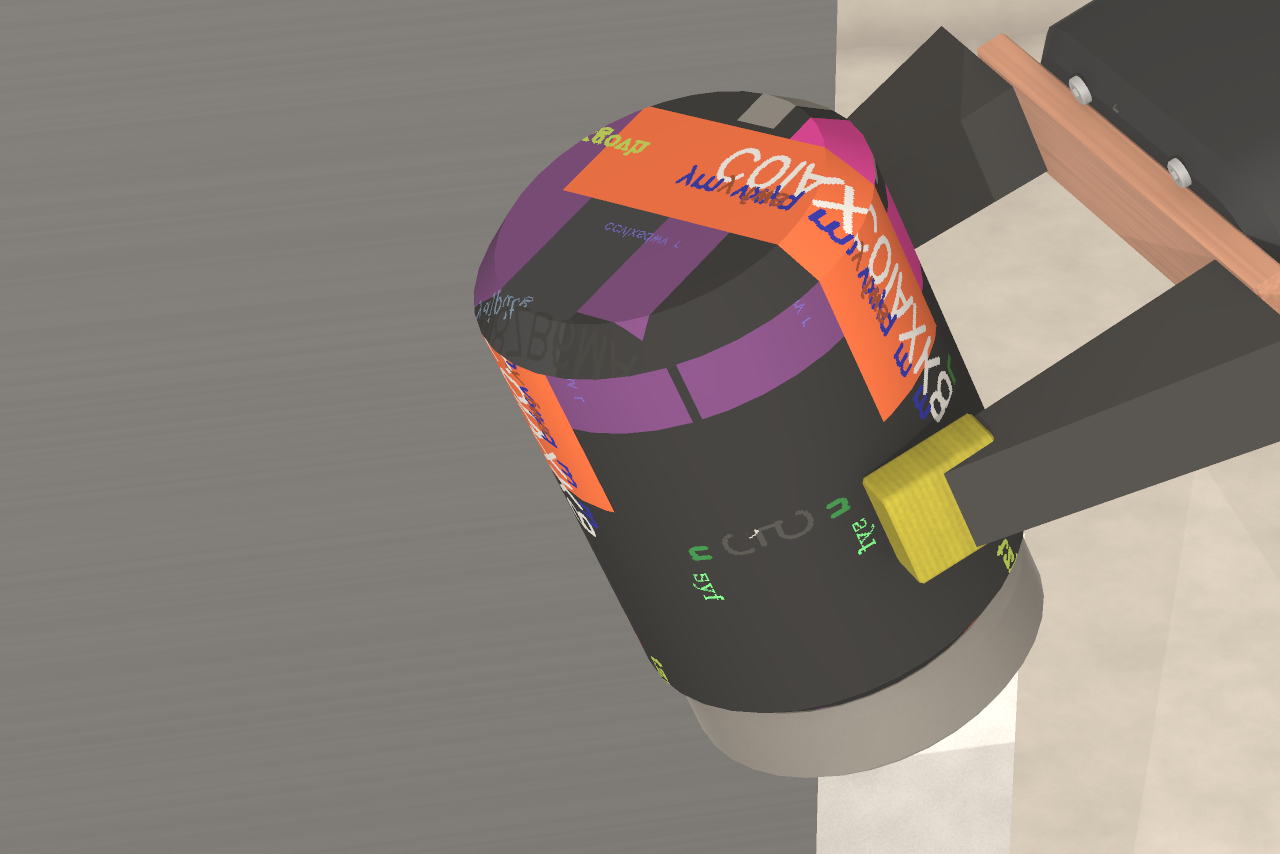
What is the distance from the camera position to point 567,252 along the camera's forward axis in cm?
79.2

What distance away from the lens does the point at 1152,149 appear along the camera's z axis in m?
0.818

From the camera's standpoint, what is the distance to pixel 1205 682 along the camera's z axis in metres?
2.937

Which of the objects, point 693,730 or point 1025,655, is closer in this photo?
point 1025,655

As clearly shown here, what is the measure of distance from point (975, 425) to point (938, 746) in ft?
3.261

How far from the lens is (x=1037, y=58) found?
3.649 metres

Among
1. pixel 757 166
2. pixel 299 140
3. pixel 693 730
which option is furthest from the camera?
pixel 693 730

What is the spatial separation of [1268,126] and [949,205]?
0.075m

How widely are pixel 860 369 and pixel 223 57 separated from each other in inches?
23.05

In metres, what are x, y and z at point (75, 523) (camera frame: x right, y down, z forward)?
(-0.156, 0.027, 1.403)

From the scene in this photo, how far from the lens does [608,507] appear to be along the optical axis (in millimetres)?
797

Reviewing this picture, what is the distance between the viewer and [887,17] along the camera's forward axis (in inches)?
143.92

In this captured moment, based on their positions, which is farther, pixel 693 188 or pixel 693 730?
pixel 693 730

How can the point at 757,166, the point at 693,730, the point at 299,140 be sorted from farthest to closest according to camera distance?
the point at 693,730
the point at 299,140
the point at 757,166

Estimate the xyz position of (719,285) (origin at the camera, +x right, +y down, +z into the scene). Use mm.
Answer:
(12, -22, 770)

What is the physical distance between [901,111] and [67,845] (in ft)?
2.146

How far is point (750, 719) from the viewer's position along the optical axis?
0.826 m

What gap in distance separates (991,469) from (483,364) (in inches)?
24.87

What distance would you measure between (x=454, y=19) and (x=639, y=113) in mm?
544

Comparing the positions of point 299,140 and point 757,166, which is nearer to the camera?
point 757,166

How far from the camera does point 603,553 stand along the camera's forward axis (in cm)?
81.3

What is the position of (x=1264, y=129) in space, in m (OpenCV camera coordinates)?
(0.099, -0.047, 0.801)

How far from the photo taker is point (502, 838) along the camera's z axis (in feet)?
4.886
